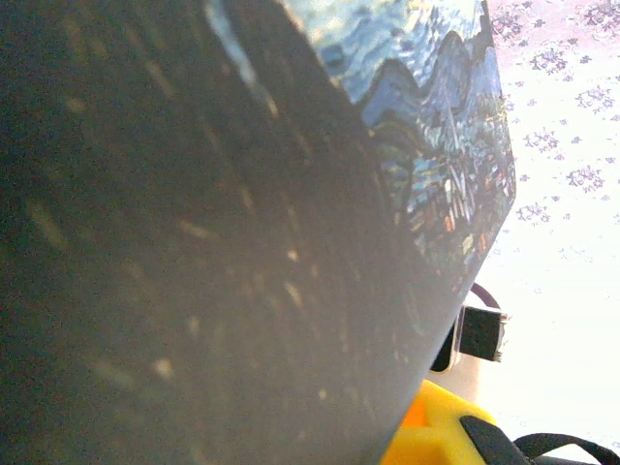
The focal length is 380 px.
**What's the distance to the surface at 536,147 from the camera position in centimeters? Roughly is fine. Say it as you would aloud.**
fifty-nine centimetres

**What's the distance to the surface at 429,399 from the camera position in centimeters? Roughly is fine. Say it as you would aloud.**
seven centimetres

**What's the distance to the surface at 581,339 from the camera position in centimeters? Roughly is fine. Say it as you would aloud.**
fifty-nine centimetres

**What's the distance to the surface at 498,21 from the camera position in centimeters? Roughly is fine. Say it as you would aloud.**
fifty-nine centimetres

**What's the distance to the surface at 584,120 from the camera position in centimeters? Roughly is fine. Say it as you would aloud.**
fifty-six centimetres

